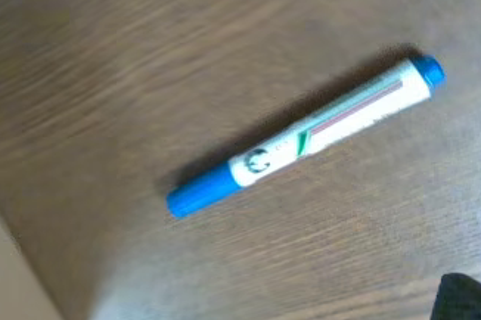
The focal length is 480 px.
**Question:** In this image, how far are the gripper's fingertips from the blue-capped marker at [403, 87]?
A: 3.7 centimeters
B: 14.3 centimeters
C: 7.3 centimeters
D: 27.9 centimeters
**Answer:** B

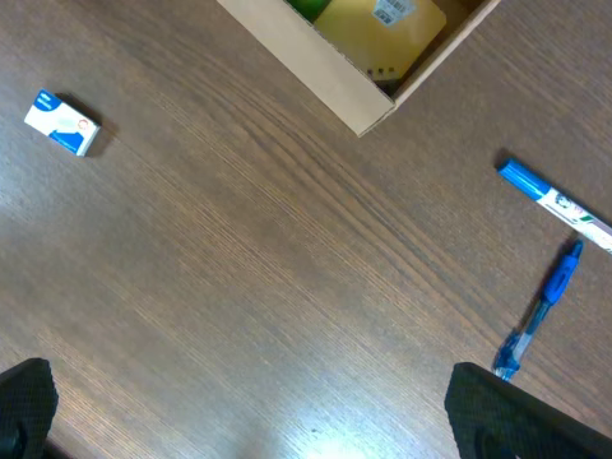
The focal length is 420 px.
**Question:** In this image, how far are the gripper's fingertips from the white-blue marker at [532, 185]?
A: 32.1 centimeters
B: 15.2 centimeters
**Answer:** A

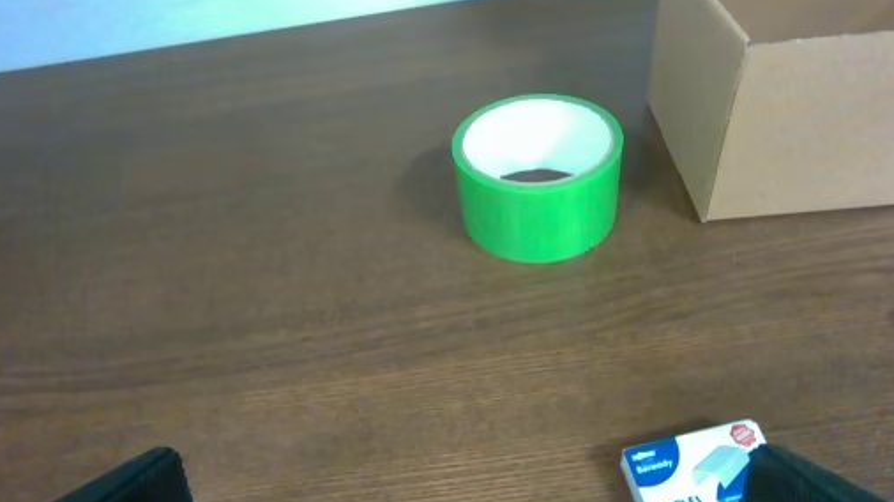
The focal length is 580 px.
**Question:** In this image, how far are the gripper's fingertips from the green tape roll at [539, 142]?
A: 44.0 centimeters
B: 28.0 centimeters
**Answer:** B

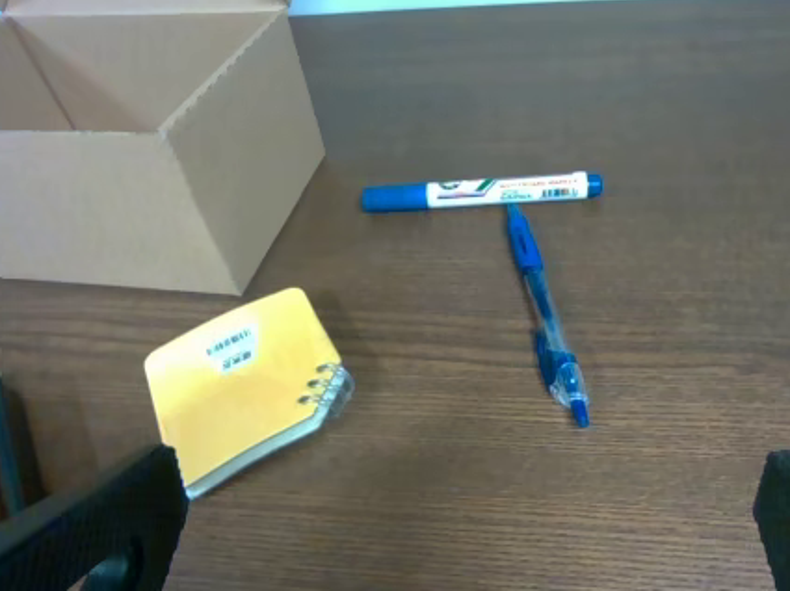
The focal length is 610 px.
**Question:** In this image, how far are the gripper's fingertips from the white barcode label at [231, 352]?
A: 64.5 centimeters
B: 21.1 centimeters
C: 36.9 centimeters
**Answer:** B

